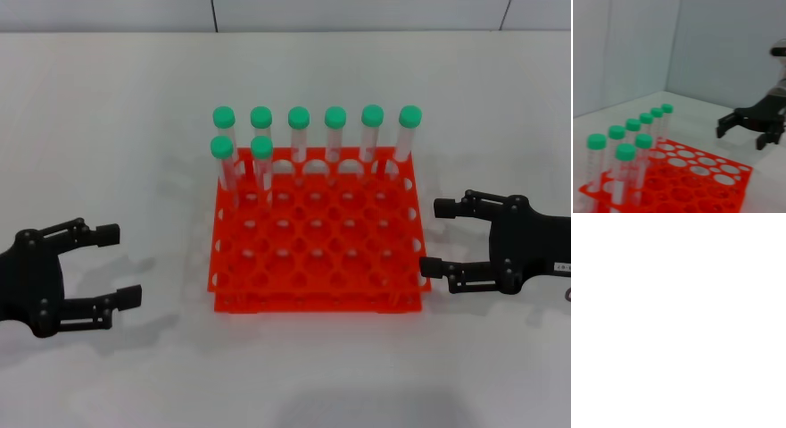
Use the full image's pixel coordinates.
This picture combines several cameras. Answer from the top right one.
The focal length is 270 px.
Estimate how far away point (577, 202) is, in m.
0.37
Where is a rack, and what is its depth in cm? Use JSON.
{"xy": [729, 175], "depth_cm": 40.0}
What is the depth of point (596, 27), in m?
0.62
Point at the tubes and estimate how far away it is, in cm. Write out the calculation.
Location: (626, 153)
Endpoints: (614, 204), (627, 143)
Size in pixels = sqrt((627 - 614)^2 + (204 - 143)^2) = 62 px
Real size: about 7.0 cm
Distance = focal length * real size / size in pixels = 270 * 7.0 / 62 = 30.5 cm
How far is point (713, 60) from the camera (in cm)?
93.7
